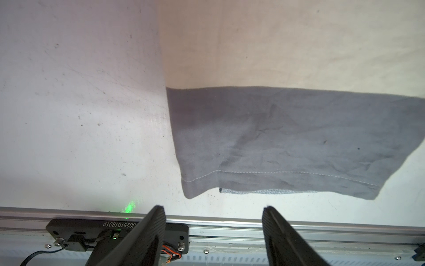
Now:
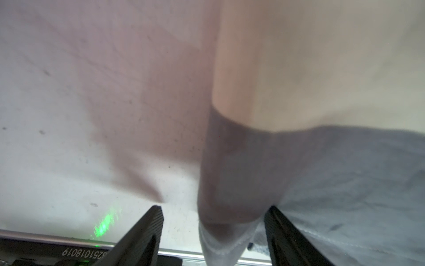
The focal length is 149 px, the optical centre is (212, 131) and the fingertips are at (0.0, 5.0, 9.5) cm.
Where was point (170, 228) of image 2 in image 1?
[173, 191]
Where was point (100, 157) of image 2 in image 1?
[126, 135]
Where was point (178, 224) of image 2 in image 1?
[177, 185]
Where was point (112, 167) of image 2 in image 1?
[134, 143]
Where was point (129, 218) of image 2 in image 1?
[146, 185]
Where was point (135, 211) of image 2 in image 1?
[149, 179]
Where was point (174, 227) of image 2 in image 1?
[175, 189]
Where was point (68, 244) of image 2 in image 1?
[106, 218]
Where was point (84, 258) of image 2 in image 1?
[118, 227]
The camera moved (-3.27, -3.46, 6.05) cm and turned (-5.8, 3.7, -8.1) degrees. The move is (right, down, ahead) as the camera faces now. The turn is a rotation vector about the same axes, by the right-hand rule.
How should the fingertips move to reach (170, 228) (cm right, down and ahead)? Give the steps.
Match in image 1: (173, 191)
Lens distortion: small
Without the rotation = (173, 191) rotated by (5.8, -3.7, 8.1) degrees = (157, 169)
Parallax in y = 169 − 228 = -59 px
Pixels from centre = 169 − 131 = 38 px
Depth = (focal length × move down − pixels from centre × move ahead) ÷ parallax = (149 × (-3.46) − 38 × 6.05) ÷ (-59) = (-515.54 − 229.9) ÷ (-59) = -745.44 ÷ (-59) = 12.6 cm
Right of the camera ≈ -3.6 cm
Down from the camera ≈ 7.7 cm
From the fingertips = (right, down, depth) − fingertips = (-3.6, 7.7, 12.6) − (0.0, 5.0, 9.5) = (-3.6, 2.7, 3.1) cm
Would the fingertips close on that exact spot? no
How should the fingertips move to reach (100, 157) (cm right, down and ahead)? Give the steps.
Match in image 1: (126, 135)
Lens distortion: small
Without the rotation = (126, 135) rotated by (5.8, -3.7, 8.1) degrees = (113, 106)
Parallax in y = 106 − 157 = -51 px
Pixels from centre = 106 − 131 = -25 px
Depth = (focal length × move down − pixels from centre × move ahead) ÷ parallax = (149 × (-3.46) − (-25) × 6.05) ÷ (-51) = (-515.54 − (-151.25)) ÷ (-51) = -364.29 ÷ (-51) = 7.1 cm
Right of the camera = (x − centre x) × depth ÷ focal length = (100 − 212) × 7.1 ÷ 149 = -5.3 cm
Down from the camera = (y − centre y) × depth ÷ focal length = (157 − 131) × 7.1 ÷ 149 = 1.2 cm
From the fingertips = (right, down, depth) − fingertips = (-5.3, 1.2, 7.1) − (0.0, 5.0, 9.5) = (-5.3, -3.8, -2.4) cm
Would the fingertips close on that exact spot? no
